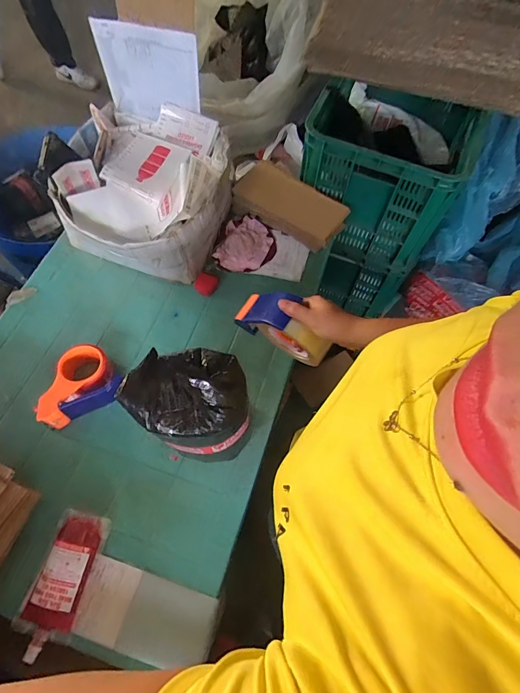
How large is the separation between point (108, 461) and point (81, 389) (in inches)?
5.51

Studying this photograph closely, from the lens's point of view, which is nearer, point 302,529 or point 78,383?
point 302,529

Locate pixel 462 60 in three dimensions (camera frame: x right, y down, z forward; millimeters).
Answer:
(443, -626, 799)

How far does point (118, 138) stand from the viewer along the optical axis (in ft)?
2.681

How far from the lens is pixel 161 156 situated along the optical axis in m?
0.801

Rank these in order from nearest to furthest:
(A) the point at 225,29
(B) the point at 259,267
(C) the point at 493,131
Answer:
(B) the point at 259,267 < (C) the point at 493,131 < (A) the point at 225,29

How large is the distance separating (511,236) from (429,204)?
631mm

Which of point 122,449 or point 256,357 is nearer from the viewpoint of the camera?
point 122,449

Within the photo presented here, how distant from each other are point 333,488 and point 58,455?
0.601 metres

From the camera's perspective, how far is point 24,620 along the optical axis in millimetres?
540

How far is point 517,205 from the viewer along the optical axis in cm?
122.1

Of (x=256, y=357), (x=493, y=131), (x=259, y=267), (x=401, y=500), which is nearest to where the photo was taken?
(x=401, y=500)

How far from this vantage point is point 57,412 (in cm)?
64.1

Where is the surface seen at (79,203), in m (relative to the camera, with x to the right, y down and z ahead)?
(-0.373, -0.295, 0.755)

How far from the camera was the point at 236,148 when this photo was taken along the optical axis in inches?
43.34

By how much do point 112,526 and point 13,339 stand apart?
0.437m

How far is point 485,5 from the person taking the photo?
2.357 feet

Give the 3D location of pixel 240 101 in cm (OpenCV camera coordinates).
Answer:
(-5.5, -69.6, 103.7)

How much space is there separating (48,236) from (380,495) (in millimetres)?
1481

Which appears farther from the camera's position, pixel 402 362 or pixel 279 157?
pixel 279 157

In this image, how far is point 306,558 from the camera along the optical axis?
7.90 inches

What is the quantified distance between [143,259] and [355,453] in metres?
0.644

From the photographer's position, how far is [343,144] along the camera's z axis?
2.645 feet
